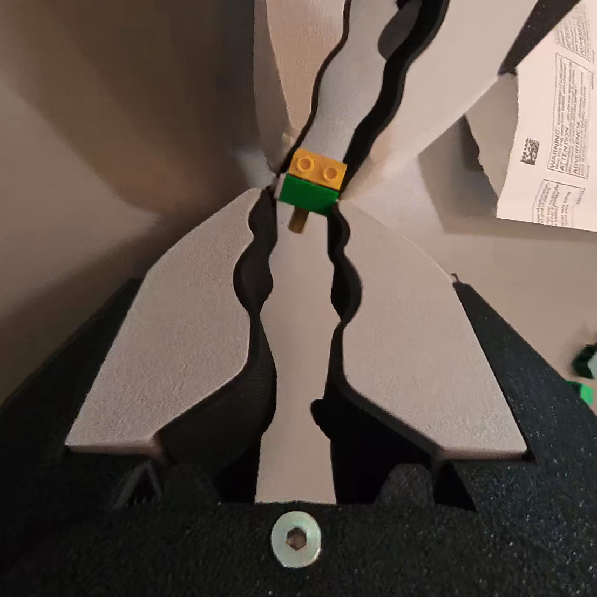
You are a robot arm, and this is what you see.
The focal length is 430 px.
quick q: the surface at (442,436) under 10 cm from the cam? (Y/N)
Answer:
Y
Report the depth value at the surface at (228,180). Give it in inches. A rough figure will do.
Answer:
6
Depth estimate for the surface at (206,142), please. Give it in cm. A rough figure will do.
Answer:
15
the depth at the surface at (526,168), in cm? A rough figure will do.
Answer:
18
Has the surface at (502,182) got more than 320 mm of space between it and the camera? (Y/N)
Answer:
N
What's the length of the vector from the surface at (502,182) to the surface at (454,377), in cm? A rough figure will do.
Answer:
14
